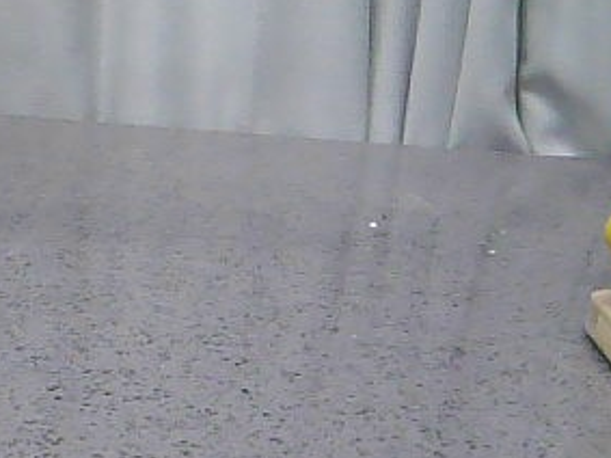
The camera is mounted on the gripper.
the surface at (147, 333) range from camera = 41 cm
the surface at (352, 74) distance from viewpoint = 77 cm
the surface at (588, 437) z-depth = 37 cm
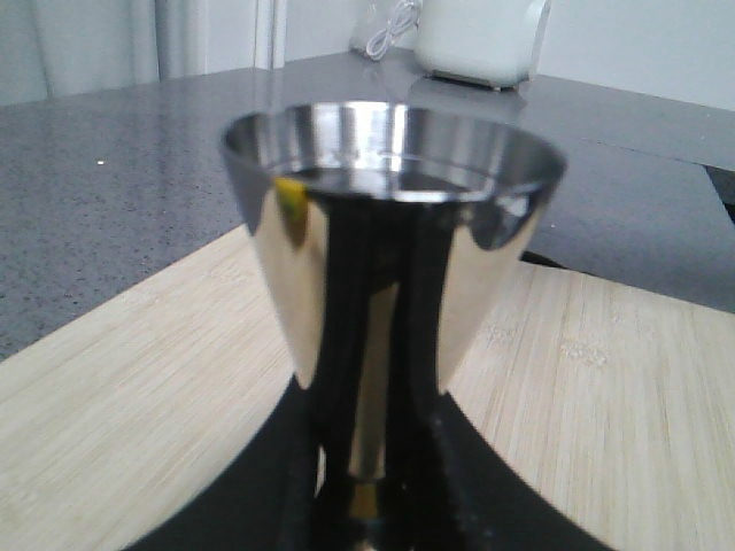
the surface at (650, 29) range from camera = 110 cm
the surface at (450, 320) distance from viewpoint = 7 cm
the surface at (294, 382) z-depth = 9 cm
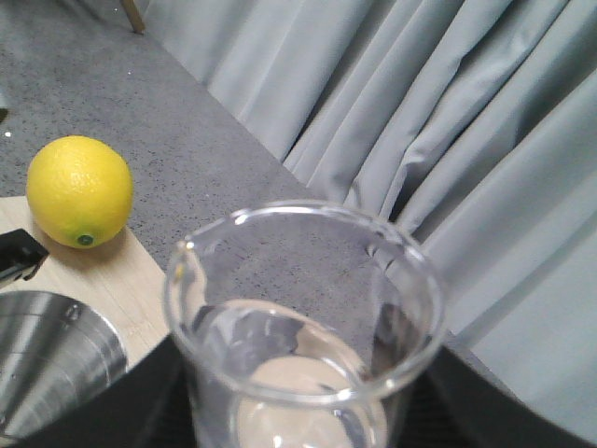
the surface at (88, 317) range from camera = 20 cm
the surface at (231, 218) distance from viewpoint = 10 cm
the surface at (201, 271) z-depth = 9 cm
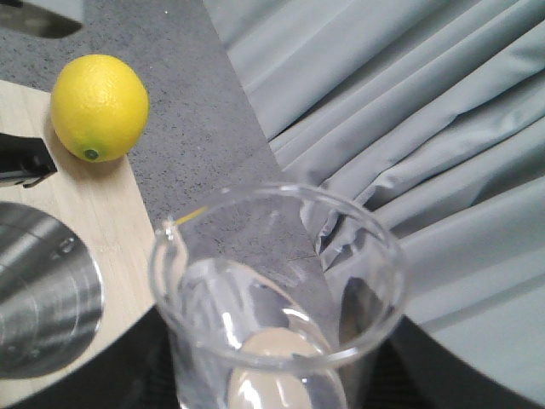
the surface at (155, 94) range from camera = 48 cm
the surface at (324, 367) distance from viewpoint = 6 cm
the surface at (421, 101) z-depth = 56 cm
